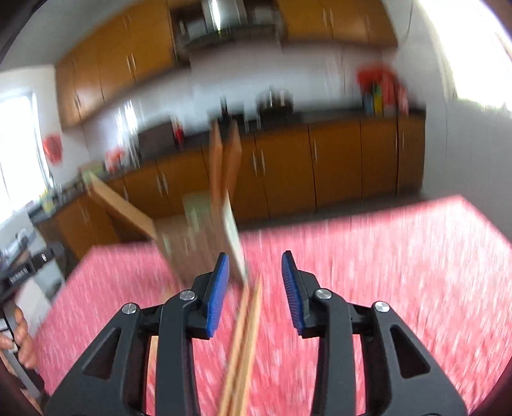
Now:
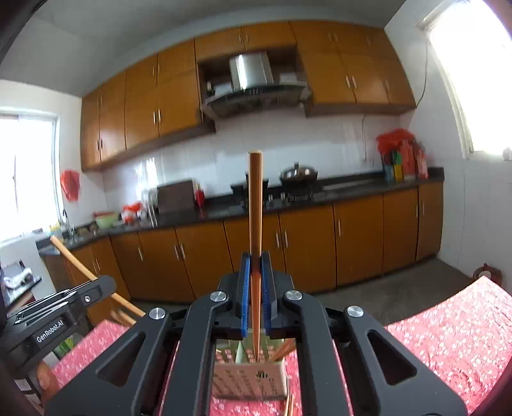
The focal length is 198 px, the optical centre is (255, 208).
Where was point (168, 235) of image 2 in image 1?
[151, 173]
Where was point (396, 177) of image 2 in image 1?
[375, 109]
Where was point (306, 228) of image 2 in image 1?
[282, 152]
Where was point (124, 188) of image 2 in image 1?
[105, 139]
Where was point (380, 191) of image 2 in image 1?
[357, 120]
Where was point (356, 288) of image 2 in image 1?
[336, 214]
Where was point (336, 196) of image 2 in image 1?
[311, 121]
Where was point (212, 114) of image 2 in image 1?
[186, 55]
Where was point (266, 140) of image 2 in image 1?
[242, 73]
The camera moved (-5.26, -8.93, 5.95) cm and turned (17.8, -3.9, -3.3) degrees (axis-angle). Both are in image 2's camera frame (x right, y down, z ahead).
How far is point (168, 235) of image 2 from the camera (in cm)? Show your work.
Same point in image 1: (151, 173)
Lens distortion: too large to triangulate
Estimated depth ≈ 138.2 cm
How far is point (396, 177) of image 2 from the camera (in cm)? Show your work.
Same point in image 1: (375, 109)
Lens distortion: too large to triangulate
Estimated depth ≈ 149.7 cm
